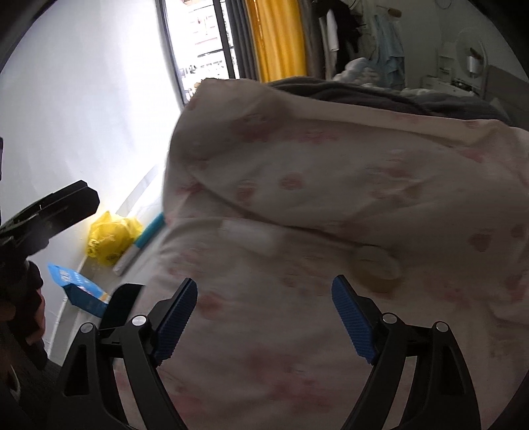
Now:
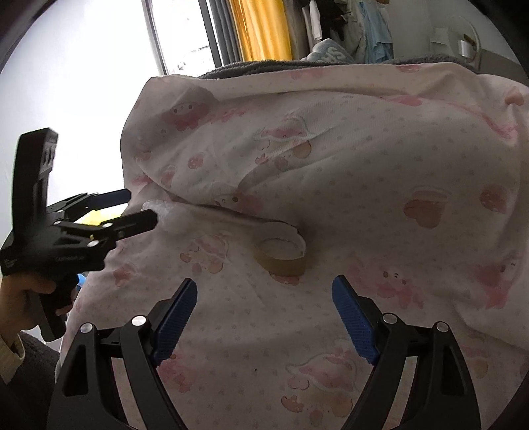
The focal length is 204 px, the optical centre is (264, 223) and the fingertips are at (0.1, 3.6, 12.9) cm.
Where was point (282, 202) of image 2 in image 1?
[387, 231]
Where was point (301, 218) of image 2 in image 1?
[394, 244]
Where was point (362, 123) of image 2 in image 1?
[455, 176]
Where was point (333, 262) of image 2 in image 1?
[414, 280]
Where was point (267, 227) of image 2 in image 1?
[367, 251]
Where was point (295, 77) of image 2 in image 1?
[395, 118]
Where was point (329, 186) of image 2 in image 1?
[430, 222]
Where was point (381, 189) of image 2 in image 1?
[461, 226]
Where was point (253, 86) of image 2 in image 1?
[349, 115]
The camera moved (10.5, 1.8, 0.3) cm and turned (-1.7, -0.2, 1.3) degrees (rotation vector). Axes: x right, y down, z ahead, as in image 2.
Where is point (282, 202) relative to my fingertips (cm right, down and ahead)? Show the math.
In image 1: (387, 231)
Lens distortion: too large to triangulate
Estimated depth ≈ 15.7 cm
Right of the camera = (x - centre x) · depth / focal length = (282 - 264) · 15.7 / 204 = 1.4 cm
Down from the camera = (y - centre y) · depth / focal length = (202 - 223) · 15.7 / 204 = -1.6 cm
From the fingertips = (right, down, depth) - fingertips = (1.4, -1.6, 15.7) - (0.1, 3.6, 12.9) = (1.3, -5.2, 2.8) cm
Between the fingers? no
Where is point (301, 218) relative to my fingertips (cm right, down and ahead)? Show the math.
In image 1: (394, 244)
Lens distortion: too large to triangulate
Estimated depth ≈ 16.4 cm
Right of the camera = (x - centre x) · depth / focal length = (301 - 264) · 16.4 / 204 = 3.0 cm
Down from the camera = (y - centre y) · depth / focal length = (218 - 223) · 16.4 / 204 = -0.4 cm
From the fingertips = (right, down, depth) - fingertips = (3.0, -0.4, 16.4) - (0.1, 3.6, 12.9) = (2.9, -4.0, 3.5) cm
Between the fingers? no
